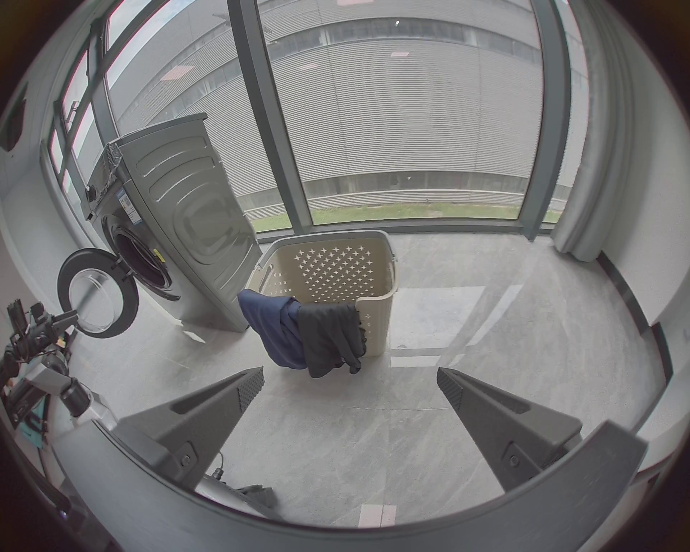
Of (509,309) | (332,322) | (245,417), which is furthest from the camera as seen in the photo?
(509,309)

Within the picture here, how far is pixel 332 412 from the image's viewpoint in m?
0.506

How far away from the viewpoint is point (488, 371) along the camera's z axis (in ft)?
1.620

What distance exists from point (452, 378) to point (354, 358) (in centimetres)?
41.6

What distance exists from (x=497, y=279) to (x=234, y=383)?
104.2cm

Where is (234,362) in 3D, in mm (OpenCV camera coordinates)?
(-464, 366, 666)

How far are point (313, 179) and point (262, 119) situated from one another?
429 mm

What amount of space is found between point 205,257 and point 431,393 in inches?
34.57

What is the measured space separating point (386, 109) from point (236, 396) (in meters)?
1.083

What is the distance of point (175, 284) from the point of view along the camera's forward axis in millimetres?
539

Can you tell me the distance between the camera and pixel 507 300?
2.168 ft

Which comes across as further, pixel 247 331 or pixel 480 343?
pixel 247 331

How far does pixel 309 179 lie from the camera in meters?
1.000

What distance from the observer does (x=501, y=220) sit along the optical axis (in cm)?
99.8

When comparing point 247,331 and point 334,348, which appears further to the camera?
point 247,331

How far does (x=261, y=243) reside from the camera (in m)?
1.301

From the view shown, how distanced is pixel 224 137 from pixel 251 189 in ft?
1.192

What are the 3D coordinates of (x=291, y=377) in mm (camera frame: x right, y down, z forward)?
(-194, 367, 605)

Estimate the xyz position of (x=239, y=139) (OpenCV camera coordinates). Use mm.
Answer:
(-593, -764, 817)

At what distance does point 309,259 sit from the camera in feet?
2.061

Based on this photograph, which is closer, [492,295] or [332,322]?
[332,322]

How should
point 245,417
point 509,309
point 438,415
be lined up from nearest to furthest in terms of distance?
point 438,415, point 245,417, point 509,309

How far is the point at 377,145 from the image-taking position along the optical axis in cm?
83.4
